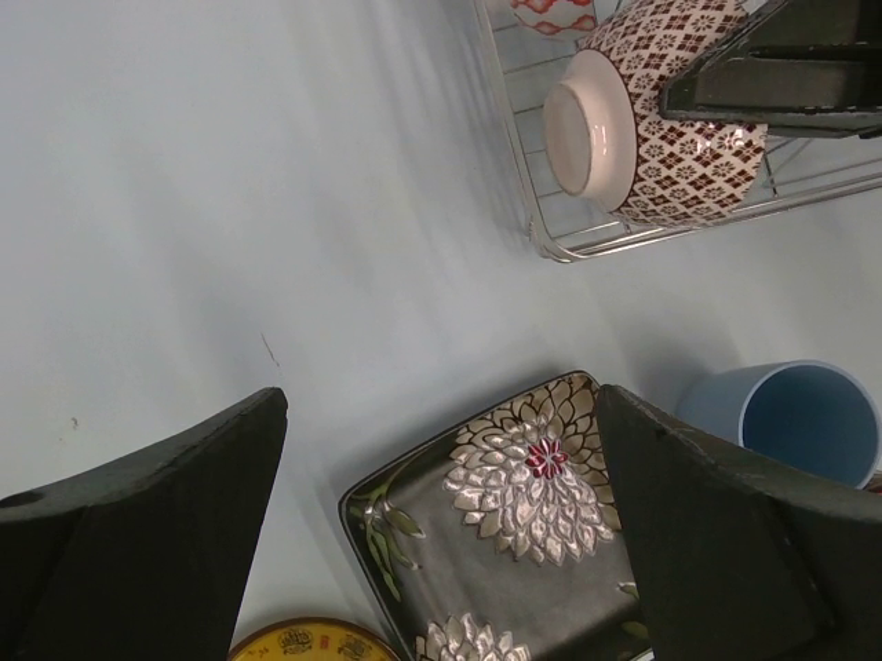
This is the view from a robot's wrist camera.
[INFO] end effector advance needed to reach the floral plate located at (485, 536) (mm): 46
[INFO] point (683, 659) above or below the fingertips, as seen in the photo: below
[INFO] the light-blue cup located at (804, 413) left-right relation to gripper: right
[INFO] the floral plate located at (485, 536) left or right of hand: right
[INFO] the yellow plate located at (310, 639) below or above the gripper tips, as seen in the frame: below
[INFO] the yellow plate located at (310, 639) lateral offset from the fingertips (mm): 89 left
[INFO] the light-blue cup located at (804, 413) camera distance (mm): 332
